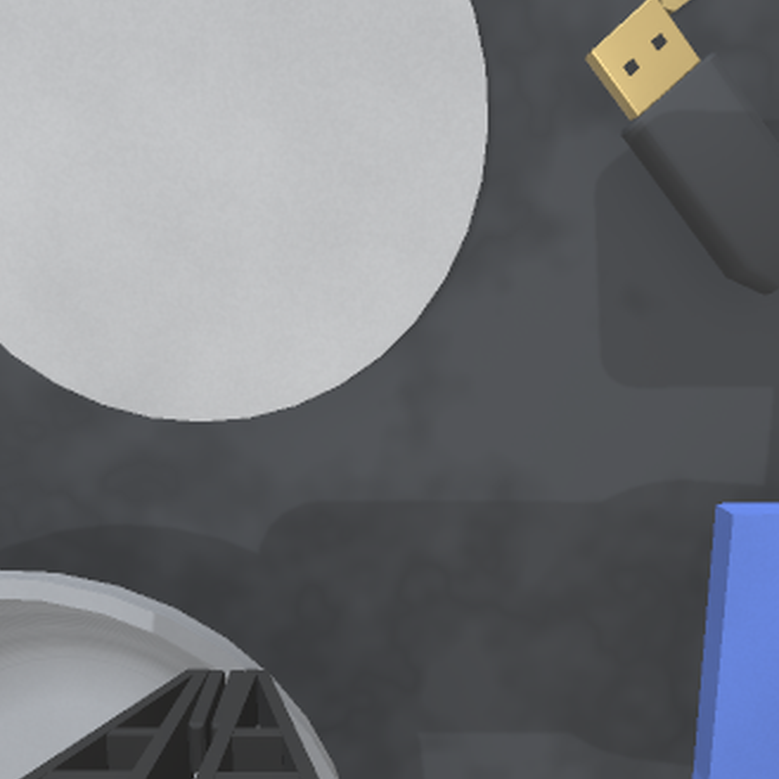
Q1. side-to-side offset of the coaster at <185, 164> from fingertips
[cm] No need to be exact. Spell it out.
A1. Left: one centimetre.

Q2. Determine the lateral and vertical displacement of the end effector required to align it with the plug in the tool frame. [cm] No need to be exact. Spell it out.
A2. Right: seven centimetres, up: seven centimetres.

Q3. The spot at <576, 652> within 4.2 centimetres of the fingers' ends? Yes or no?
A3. No.

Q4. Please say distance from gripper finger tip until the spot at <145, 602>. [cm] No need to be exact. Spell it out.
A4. Two centimetres.

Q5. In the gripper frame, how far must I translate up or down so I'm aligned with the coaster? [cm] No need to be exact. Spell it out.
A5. Up: seven centimetres.

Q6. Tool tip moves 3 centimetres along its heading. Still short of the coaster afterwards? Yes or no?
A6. Yes.

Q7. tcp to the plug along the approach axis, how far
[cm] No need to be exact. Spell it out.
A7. Four centimetres.

